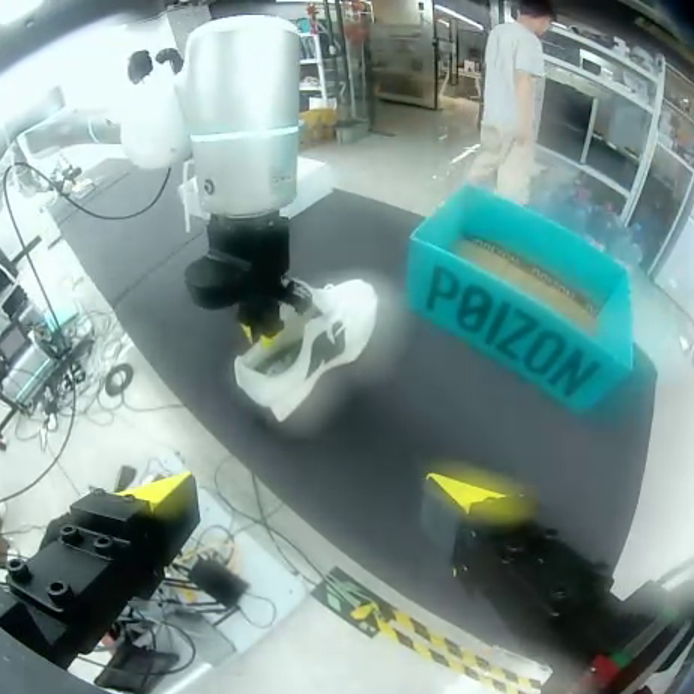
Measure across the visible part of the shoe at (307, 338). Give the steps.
Actual size ~ 10.5 cm
Edges: (289, 317), (333, 369)
Size in pixels = sqrt((333 - 289)**2 + (369 - 317)**2) = 68 px
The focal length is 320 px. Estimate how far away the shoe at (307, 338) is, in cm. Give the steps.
Distance = focal length * actual size / size in pixels = 320 * 10.5 / 68 = 49.4 cm
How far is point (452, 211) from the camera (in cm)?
55.1
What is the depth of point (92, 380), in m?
1.551
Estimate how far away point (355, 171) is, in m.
2.463
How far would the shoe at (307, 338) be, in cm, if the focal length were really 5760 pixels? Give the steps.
Distance = focal length * actual size / size in pixels = 5760 * 10.5 / 68 = 889.4 cm
